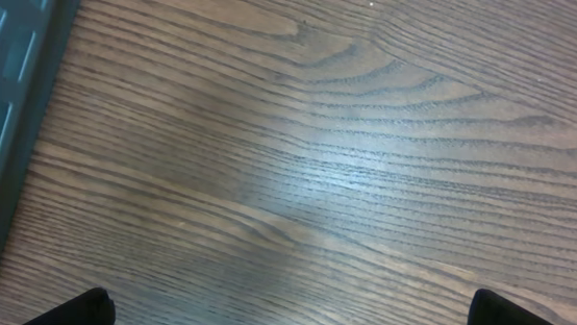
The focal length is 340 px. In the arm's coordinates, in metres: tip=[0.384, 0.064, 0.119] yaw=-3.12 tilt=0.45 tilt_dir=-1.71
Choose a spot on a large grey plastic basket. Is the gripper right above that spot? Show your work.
Large grey plastic basket: at (10, 32)
Going straight down, the gripper lands at: (269, 237)
Gap right in the picture ≈ -0.116 m
Gap up in the picture ≈ 0.099 m
Picture right, in the arm's axes = (cos(yaw), sin(yaw)) = (cos(-3.12), sin(-3.12)) = (-1.000, -0.022)
Picture up, in the arm's axes = (-sin(yaw), cos(yaw)) = (0.022, -1.000)
Move = gap right · picture right + gap up · picture up = -0.116 · (-1.000, -0.022) + 0.099 · (0.022, -1.000) = (0.118, -0.096) m
Target = tip + move = (0.384, 0.064) + (0.118, -0.096) = (0.502, -0.032) m
Length of the move = √(0.118² + (-0.096)²) = 0.152 m
Lined up (within 0.02 m)? 0.152 ≥ 0.02, so no
